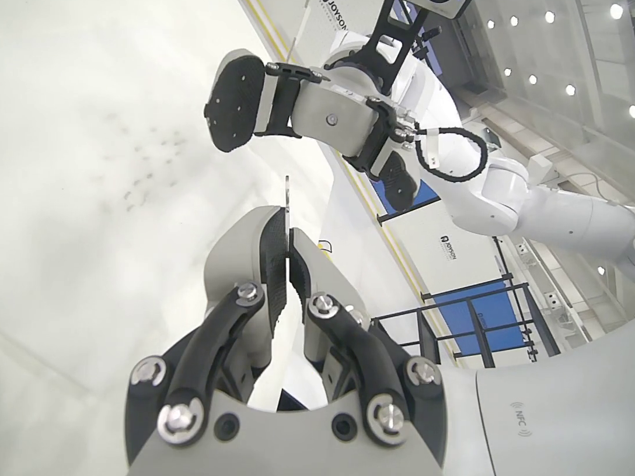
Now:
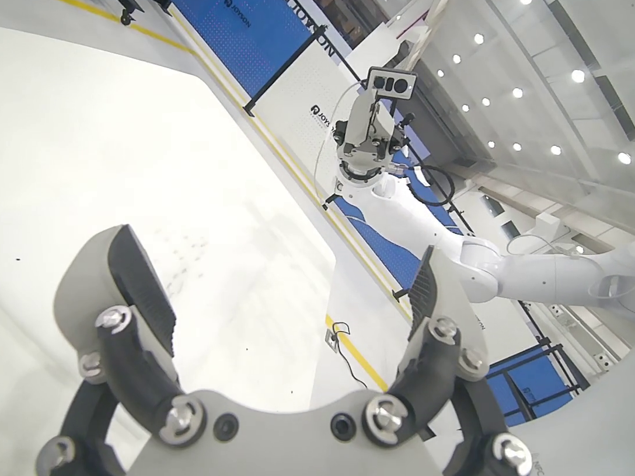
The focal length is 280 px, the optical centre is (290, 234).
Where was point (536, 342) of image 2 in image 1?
[499, 275]
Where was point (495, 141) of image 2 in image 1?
[512, 69]
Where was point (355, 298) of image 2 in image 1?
[339, 219]
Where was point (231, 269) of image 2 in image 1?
[214, 178]
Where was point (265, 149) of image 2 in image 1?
[260, 40]
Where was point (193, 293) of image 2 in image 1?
[163, 206]
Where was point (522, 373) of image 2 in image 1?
[482, 302]
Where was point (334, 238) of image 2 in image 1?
[326, 155]
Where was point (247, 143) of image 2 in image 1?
[241, 16]
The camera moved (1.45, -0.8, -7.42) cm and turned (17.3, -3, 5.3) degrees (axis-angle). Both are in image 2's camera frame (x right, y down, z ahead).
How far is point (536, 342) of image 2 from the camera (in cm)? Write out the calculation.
Match in image 1: (499, 275)
Lens distortion: too large to triangulate
Depth by eye ≈ 319.6 cm
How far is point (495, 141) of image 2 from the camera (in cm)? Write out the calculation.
Match in image 1: (512, 69)
Lens distortion: too large to triangulate
Depth by eye ≈ 640.6 cm
